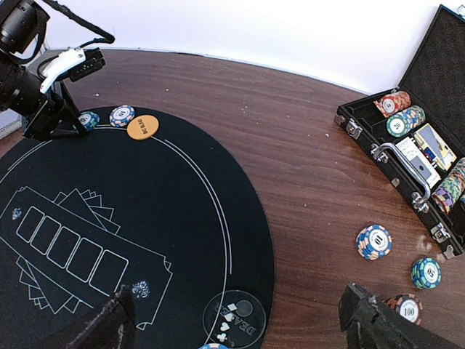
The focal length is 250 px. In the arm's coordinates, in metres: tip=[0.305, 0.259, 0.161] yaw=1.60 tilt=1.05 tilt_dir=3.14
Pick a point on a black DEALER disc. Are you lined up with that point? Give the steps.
Black DEALER disc: at (234, 320)
Spot straight below the gripper: (232, 319)
Gap right in the picture ≈ 0.002 m
Gap up in the picture ≈ -0.001 m
Picture right, in the arm's axes = (cos(yaw), sin(yaw)) = (cos(1.60), sin(1.60)) = (-0.029, 1.000)
Picture up, in the arm's axes = (-sin(yaw), cos(yaw)) = (-1.000, -0.029)
Move = gap right × picture right + gap up × picture up = 0.002 × (-0.029, 1.000) + (-0.001) × (-1.000, -0.029) = (0.001, 0.002) m
Goal = tip + move = (0.305, 0.259) + (0.001, 0.002) = (0.306, 0.261) m
Distance to move = √(0.001² + 0.002²) = 0.002 m
Lined up (within 0.02 m)? 0.002 < 0.02, so yes
